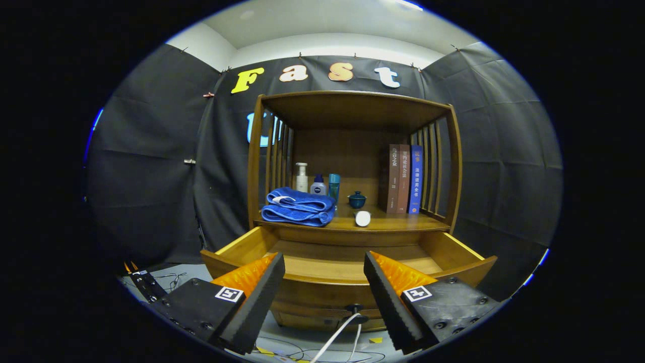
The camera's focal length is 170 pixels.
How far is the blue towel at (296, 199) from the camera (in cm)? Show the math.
True size ≈ 17.2 cm
Edge pixels: (268, 193), (332, 207)
Apparent size = √((332 − 268)² + (207 − 193)²) = 66 px
Distance = focal length × true size / apparent size = 170 × 17.2 / 66 = 44.3 cm
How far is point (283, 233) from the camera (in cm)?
52.5
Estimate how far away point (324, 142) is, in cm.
70.0
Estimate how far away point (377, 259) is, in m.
0.120
